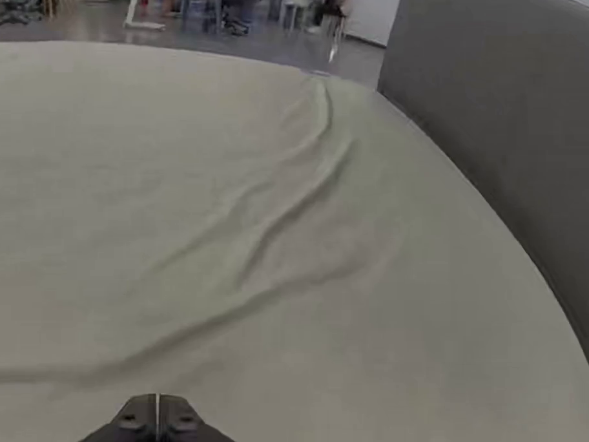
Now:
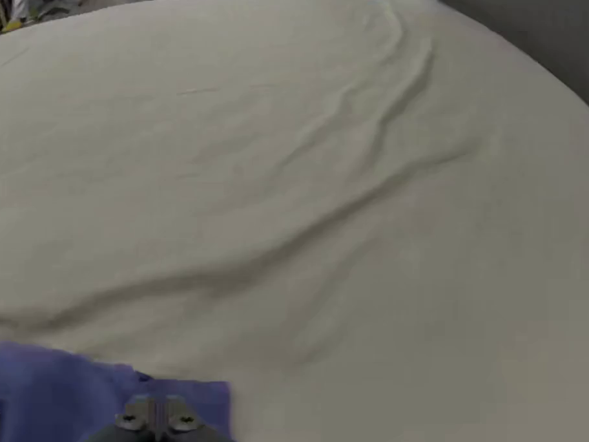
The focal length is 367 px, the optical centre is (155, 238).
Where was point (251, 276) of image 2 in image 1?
[103, 379]
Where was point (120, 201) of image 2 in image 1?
[5, 280]
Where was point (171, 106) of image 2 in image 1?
[76, 181]
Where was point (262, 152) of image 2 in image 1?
[145, 250]
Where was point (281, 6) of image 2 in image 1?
[218, 77]
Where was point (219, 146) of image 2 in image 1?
[107, 236]
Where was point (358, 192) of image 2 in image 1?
[223, 306]
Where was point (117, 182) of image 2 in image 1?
[7, 258]
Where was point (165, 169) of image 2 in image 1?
[52, 253]
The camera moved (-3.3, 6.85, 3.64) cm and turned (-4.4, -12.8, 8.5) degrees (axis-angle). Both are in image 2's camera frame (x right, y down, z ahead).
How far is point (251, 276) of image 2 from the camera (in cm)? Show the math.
In image 1: (103, 379)
Lens distortion: too large to triangulate
Depth by eye ≈ 27.2 cm
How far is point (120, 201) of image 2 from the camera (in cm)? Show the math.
In image 1: (5, 280)
Lens distortion: too large to triangulate
Depth by eye ≈ 36.6 cm
